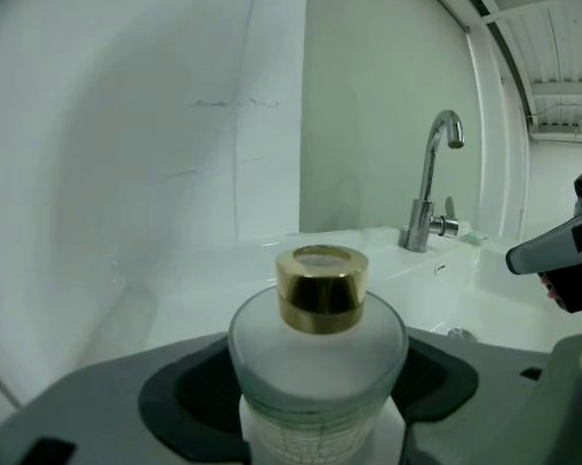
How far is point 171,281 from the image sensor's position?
0.634 feet

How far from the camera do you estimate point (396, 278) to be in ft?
0.777

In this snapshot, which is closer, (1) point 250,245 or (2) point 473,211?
(1) point 250,245

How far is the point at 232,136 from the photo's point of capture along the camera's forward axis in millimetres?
229

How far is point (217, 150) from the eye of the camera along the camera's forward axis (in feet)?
0.746

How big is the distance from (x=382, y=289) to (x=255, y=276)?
17.6 centimetres

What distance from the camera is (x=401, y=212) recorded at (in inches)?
22.12

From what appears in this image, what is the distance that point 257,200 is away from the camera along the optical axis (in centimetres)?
25.6

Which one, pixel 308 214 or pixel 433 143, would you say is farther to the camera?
pixel 308 214

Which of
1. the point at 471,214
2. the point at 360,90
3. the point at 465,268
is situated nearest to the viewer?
the point at 465,268

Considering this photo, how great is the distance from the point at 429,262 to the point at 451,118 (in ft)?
0.818

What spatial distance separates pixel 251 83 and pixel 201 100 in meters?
0.074

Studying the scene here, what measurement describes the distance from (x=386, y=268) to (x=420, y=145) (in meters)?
0.606

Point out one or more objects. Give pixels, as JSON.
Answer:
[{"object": "frosted white bottle", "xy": [318, 383]}, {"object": "gold cap", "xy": [323, 286]}]

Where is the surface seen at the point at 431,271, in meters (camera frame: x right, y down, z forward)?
(0.263, 0.072, 0.274)

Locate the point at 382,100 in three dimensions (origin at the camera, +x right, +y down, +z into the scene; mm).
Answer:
(282, -432, 463)

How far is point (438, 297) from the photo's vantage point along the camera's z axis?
283mm

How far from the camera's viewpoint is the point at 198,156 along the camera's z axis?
0.222 m
